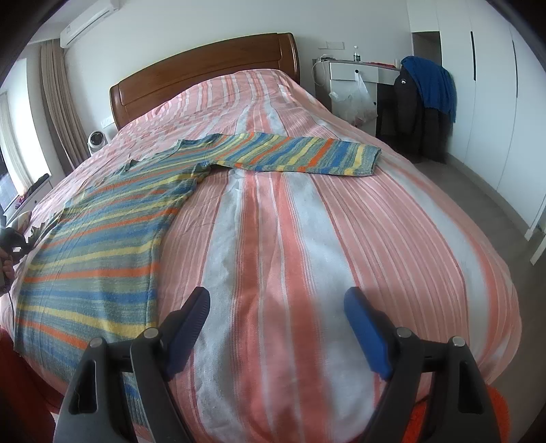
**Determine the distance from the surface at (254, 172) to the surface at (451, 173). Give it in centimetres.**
184.6 cm

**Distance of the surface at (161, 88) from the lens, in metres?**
1.361 m

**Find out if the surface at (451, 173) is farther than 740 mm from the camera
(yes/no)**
yes

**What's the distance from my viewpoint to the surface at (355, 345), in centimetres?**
9.9 cm

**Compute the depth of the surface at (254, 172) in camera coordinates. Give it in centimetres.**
27.0 cm

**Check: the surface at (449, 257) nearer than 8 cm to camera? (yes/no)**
no

